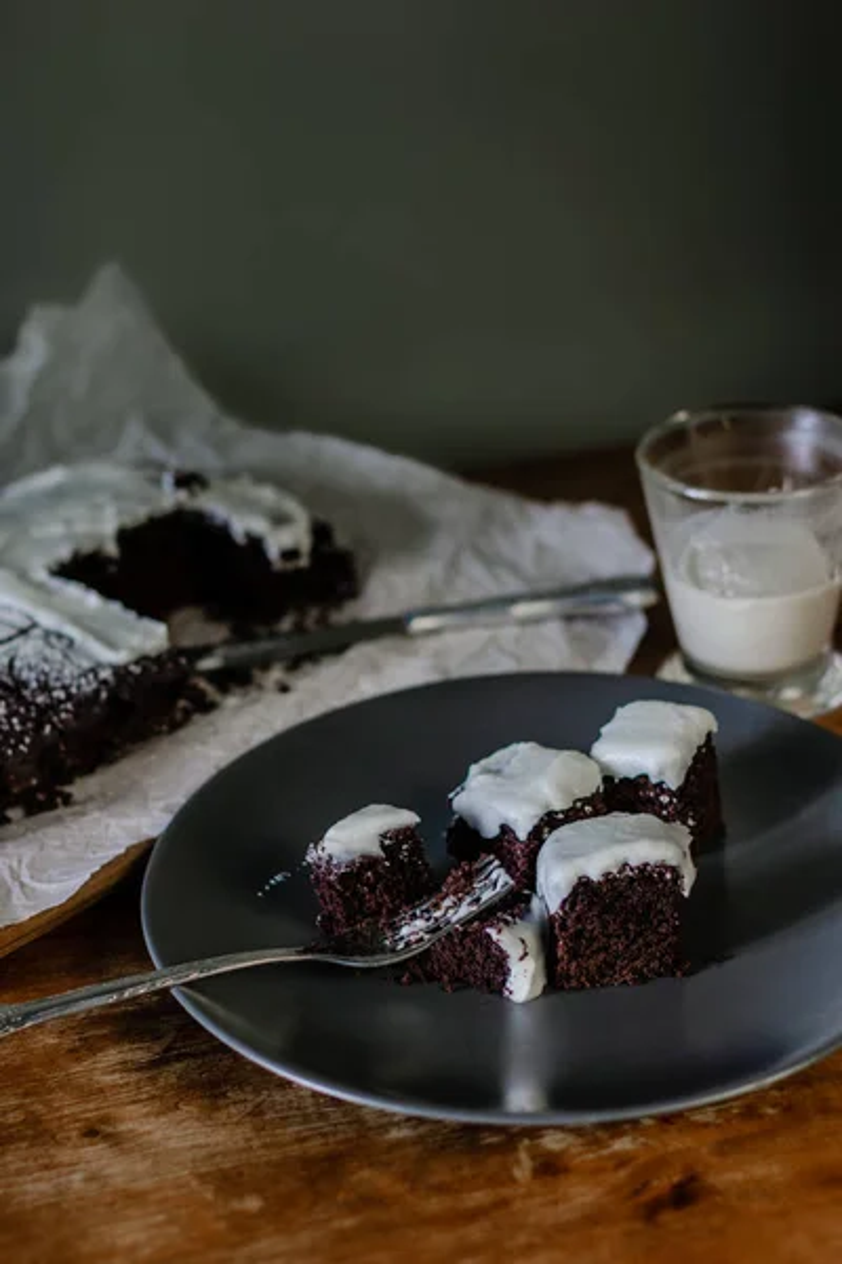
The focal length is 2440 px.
Judging from the image, the white icing on cake at column 609, row 852 is about 5 cm long.
From the image, the width of the chocolate cake at column 615, row 900 is estimated at 5 cm.
From the viewpoint of this photo, the chocolate cake at column 615, row 900 is 79 cm away.
